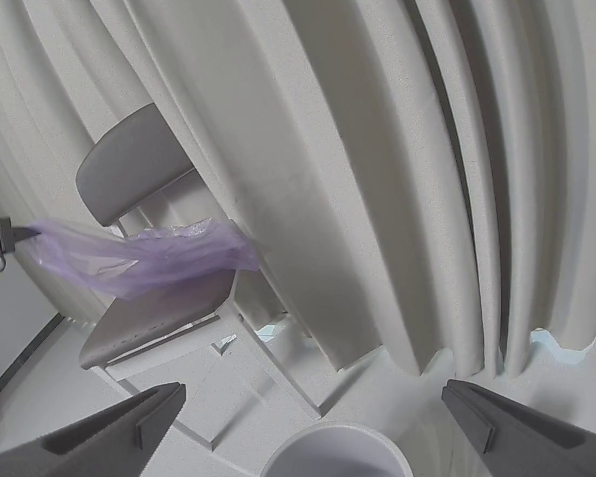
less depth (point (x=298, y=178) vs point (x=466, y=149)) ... Point (x=466, y=149)
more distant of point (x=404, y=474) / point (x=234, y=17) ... Point (x=234, y=17)
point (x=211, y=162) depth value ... 44.4 cm
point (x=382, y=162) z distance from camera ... 38.8 cm
